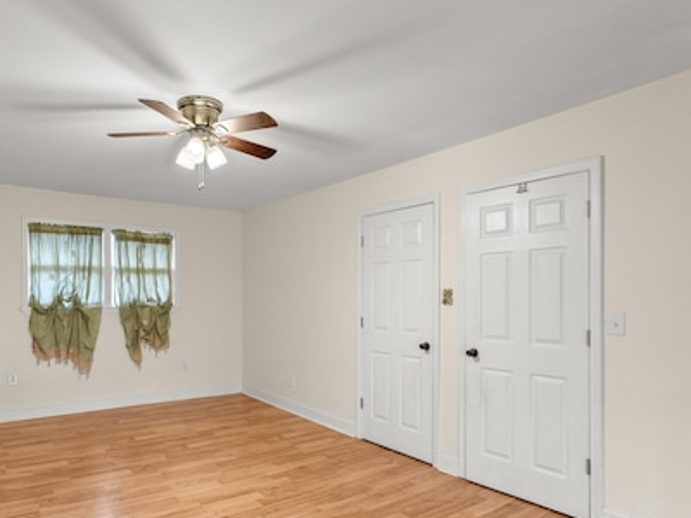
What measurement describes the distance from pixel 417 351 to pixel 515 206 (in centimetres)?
142

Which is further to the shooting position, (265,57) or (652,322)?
(652,322)

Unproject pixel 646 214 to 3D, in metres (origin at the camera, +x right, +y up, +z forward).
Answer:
(1.65, 0.24, 2.91)

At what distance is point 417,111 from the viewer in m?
3.06

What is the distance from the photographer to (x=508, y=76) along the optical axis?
268 centimetres

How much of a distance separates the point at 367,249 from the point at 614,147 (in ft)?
6.84

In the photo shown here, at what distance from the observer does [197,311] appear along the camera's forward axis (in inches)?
228

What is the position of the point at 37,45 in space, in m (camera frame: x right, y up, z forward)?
(-1.44, 1.00, 1.95)

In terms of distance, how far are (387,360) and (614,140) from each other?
7.75 ft

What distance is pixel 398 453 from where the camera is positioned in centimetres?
409

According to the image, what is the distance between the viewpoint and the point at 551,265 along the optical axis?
10.7 ft

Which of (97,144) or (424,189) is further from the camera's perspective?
(424,189)

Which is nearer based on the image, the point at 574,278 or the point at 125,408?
the point at 574,278

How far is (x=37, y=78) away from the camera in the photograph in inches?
88.0

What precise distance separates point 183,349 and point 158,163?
8.92ft

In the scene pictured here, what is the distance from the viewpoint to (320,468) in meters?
3.60

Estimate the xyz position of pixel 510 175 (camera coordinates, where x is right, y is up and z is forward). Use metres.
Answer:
(1.12, 0.58, 3.50)

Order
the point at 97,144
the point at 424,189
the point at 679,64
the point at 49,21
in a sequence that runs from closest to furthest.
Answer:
the point at 49,21 < the point at 679,64 < the point at 97,144 < the point at 424,189

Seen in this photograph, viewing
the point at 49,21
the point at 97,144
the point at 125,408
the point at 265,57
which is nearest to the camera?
the point at 49,21

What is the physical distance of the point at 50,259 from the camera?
15.1 ft

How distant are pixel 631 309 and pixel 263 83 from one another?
2.45 metres

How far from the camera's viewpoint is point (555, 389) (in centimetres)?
321

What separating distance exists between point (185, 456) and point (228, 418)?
117 centimetres
